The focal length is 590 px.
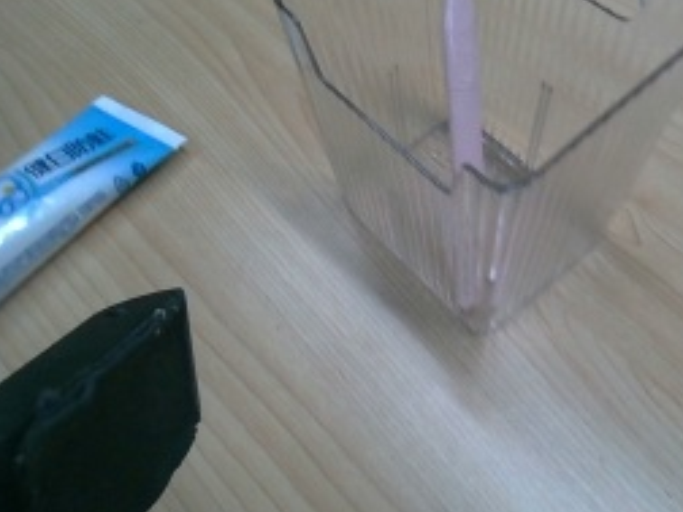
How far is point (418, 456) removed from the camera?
8.43 inches

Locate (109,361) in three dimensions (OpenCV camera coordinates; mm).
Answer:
(-25, 12, 70)

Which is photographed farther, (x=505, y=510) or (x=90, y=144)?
(x=90, y=144)

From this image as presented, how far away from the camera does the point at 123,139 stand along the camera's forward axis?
30.6 centimetres

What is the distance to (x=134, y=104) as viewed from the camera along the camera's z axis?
0.34 meters

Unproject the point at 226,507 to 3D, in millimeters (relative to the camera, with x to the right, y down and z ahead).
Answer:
(-41, 91, 217)

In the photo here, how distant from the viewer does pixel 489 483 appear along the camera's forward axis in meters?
0.20

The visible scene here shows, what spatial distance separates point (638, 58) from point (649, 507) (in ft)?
0.51

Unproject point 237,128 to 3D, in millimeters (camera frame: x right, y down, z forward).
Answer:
(-52, -65, 315)

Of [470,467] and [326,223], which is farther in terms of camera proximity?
[326,223]

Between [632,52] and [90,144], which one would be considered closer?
[632,52]

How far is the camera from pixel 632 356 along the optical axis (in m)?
0.22

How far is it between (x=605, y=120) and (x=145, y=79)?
0.886 ft

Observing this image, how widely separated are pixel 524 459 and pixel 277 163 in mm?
179

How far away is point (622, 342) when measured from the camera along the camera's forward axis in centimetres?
22.2

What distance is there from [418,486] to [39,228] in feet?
0.64

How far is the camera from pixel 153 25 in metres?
0.37

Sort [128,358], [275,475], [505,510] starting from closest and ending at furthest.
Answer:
[128,358], [505,510], [275,475]

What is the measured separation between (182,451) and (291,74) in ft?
0.91

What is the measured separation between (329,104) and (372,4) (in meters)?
0.04

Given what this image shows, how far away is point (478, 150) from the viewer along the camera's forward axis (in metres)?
0.22

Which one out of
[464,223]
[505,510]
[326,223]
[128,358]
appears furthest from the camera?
[326,223]

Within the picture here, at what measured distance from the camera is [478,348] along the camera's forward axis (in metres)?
0.23
